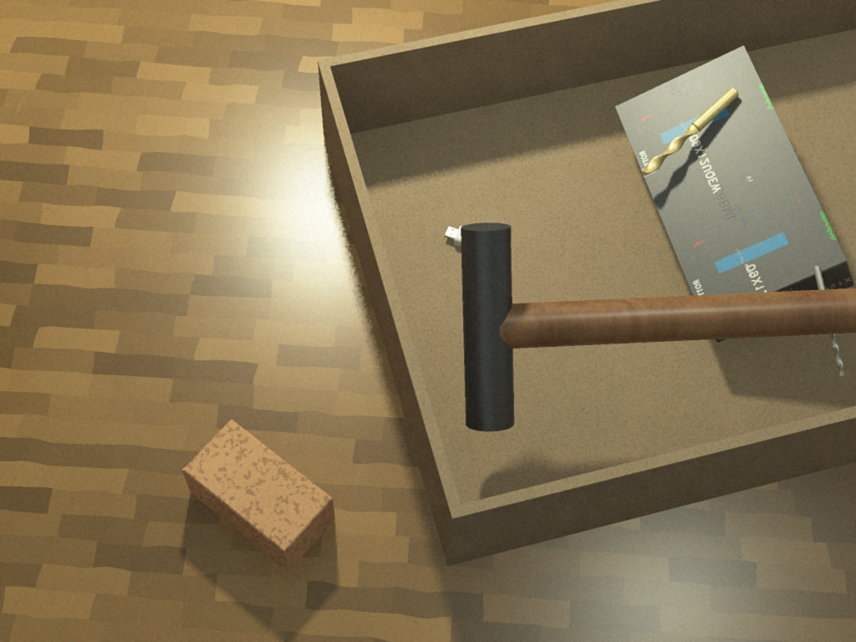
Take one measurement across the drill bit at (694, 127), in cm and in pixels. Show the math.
Actual size ≈ 7.7 cm
Edge pixels: (644, 174), (736, 90)
Size in pixels = √((736 − 644)² + (174 − 90)²) = 125 px
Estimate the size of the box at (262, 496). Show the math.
Actual size ≈ 7.9 cm
Edge pixels: (203, 448), (316, 540)
Size in pixels = √((316 − 203)² + (540 − 448)²) = 146 px
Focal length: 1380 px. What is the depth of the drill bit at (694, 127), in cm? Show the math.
Distance from the camera = focal length × actual size ÷ size in pixels = 1380 × 7.7 ÷ 125 = 85.0 cm
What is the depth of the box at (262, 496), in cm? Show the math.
Distance from the camera = focal length × actual size ÷ size in pixels = 1380 × 7.9 ÷ 146 = 74.7 cm
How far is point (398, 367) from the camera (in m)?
0.778
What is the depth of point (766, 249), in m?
0.795
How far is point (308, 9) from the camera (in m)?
0.946
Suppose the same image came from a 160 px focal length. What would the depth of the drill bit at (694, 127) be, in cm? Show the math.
Distance from the camera = focal length × actual size ÷ size in pixels = 160 × 7.7 ÷ 125 = 9.9 cm
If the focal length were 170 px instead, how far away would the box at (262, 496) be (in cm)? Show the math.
Distance from the camera = focal length × actual size ÷ size in pixels = 170 × 7.9 ÷ 146 = 9.2 cm
